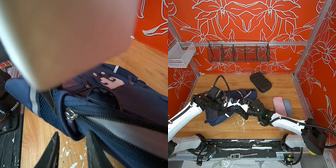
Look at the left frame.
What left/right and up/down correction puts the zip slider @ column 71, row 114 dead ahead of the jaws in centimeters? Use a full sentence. Lining up the fingers on the zip slider @ column 71, row 114 means moving them 0.1 cm left and 1.8 cm up.
